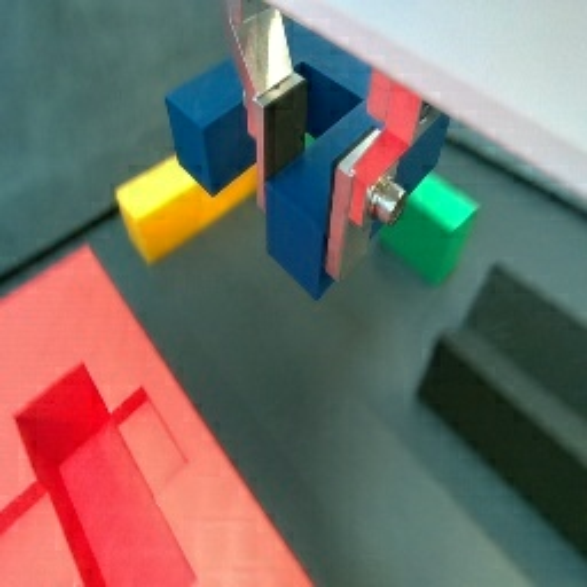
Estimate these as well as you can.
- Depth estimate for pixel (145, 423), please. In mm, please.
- 177 mm.
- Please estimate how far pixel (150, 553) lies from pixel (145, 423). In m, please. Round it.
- 0.05 m.
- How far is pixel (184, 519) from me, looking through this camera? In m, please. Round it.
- 0.15 m.
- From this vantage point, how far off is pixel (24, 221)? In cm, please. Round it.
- 29 cm.
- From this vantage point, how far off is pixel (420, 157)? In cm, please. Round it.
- 18 cm.
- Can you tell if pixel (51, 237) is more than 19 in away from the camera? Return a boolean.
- False
